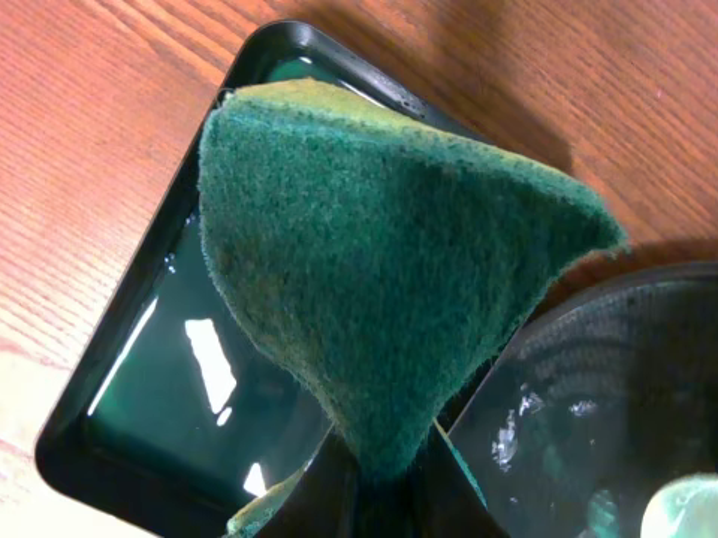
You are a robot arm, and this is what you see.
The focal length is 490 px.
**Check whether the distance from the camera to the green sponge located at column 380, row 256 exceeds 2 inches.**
Yep.

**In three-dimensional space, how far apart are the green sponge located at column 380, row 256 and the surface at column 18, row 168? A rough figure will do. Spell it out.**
Eleven inches.

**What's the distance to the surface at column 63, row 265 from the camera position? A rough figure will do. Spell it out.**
Eleven inches.

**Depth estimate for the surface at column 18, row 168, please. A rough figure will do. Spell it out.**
Eleven inches.

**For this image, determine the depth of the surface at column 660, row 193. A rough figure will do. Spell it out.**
Eleven inches.

